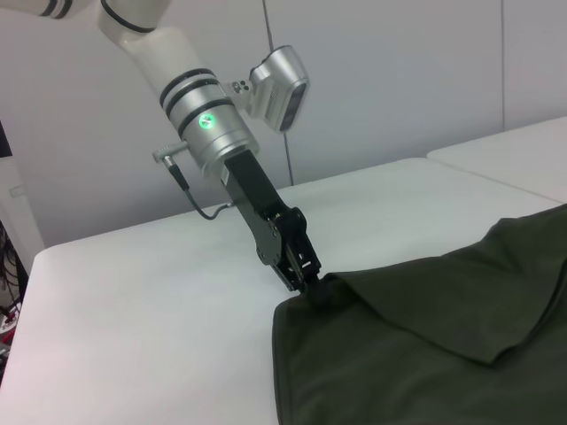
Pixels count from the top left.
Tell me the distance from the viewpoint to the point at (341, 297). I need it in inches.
The camera is separated from the point at (341, 297) by 18.3in.
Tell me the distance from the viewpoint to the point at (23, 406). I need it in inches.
The camera is separated from the point at (23, 406) by 16.0in.
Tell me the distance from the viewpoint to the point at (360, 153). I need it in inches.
The camera is separated from the point at (360, 153) by 34.9in.
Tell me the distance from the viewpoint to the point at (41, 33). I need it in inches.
The camera is separated from the point at (41, 33) by 27.8in.
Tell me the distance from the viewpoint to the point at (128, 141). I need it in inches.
The camera is separated from the point at (128, 141) by 30.7in.
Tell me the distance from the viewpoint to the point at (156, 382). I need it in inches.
The camera is separated from the point at (156, 382) by 16.2in.
